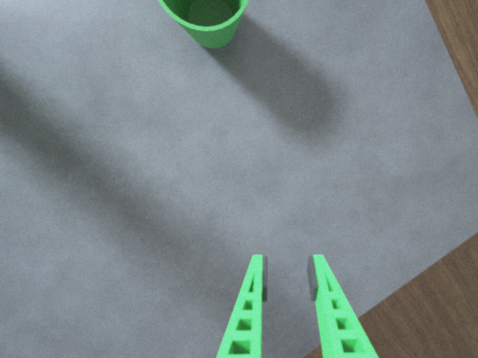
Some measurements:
To grasp the cup, the jaws have to slide left.
For alignment with point <40, 192>, the direction of travel is left.
Measured against the claw, point <240, 42> lies left.
I need to move sideways to line up with point <234, 130>, and the move is 5.0 cm left.
